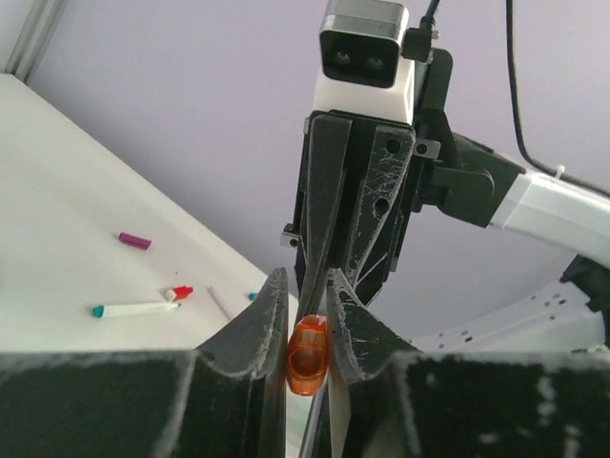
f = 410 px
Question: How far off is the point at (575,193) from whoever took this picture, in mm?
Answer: ~344 mm

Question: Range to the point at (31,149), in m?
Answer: ~0.580 m

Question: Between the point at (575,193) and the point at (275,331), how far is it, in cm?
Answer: ~35.1 cm

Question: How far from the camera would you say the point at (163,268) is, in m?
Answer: ~0.557 m

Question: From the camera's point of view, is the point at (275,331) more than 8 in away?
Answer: no

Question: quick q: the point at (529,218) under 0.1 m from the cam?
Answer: no

